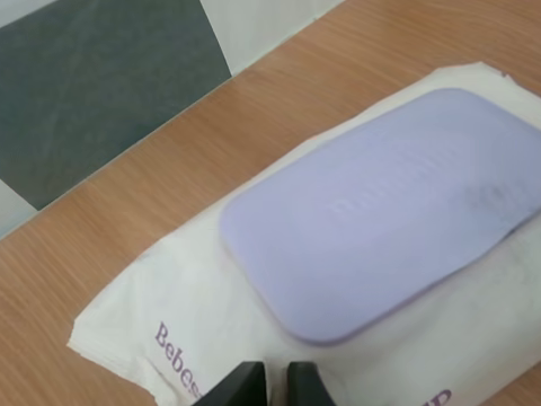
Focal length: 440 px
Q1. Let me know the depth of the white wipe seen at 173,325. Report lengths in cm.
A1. The depth is 14.7 centimeters.

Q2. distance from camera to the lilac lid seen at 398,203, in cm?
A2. It's roughly 14.1 centimeters from the lens.

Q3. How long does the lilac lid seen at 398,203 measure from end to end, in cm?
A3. Roughly 10.8 centimeters at its longest.

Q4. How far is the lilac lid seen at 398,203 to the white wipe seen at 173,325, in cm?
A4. 8.5 centimeters or so.

